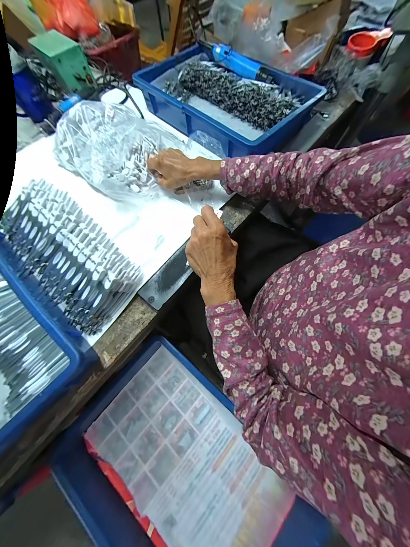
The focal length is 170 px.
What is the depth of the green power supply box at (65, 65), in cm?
56.5
